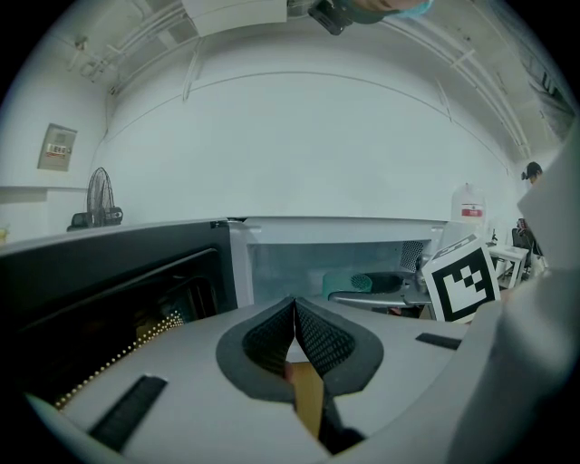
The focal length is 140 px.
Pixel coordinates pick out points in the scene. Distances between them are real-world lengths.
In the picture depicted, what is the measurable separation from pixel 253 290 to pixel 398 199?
0.236 meters

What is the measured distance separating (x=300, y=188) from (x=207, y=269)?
0.133m

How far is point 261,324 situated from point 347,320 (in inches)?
1.94

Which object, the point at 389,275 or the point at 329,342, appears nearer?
the point at 329,342

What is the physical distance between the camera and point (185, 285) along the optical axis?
0.076m

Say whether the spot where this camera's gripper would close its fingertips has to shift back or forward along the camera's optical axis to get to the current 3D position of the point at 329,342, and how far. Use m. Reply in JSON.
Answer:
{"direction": "back", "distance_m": 0.043}

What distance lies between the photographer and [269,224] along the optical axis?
0.473 feet

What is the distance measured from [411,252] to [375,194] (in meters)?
0.144

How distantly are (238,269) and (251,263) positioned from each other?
2.0 centimetres

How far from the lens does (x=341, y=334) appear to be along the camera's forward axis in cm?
6.0

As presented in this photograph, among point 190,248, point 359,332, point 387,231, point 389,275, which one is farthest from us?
point 389,275

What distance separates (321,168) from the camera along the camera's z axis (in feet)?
0.559

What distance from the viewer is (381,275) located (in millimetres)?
199

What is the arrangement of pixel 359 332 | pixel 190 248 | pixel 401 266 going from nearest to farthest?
pixel 359 332 → pixel 190 248 → pixel 401 266

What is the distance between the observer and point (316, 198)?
0.162 m

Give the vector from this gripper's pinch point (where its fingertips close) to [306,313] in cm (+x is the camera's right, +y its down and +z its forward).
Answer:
(0.3, 0.5, -2.2)

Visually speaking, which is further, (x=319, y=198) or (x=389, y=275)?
(x=389, y=275)

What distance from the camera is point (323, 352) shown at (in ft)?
0.230

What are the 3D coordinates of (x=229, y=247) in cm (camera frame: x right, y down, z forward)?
(-6.1, 1.7, 12.9)

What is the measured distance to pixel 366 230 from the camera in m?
0.151

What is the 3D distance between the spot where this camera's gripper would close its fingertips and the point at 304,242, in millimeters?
58

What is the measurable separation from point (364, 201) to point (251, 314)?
6.77 inches

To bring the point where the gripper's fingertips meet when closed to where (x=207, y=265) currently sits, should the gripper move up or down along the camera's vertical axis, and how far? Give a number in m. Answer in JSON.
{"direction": "up", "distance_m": 0.026}

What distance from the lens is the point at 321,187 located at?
165 millimetres

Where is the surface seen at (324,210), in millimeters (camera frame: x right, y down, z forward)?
(40, -24, 159)

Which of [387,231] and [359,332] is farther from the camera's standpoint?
[387,231]

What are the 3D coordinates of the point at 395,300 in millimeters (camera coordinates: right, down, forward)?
(115, 77, 120)
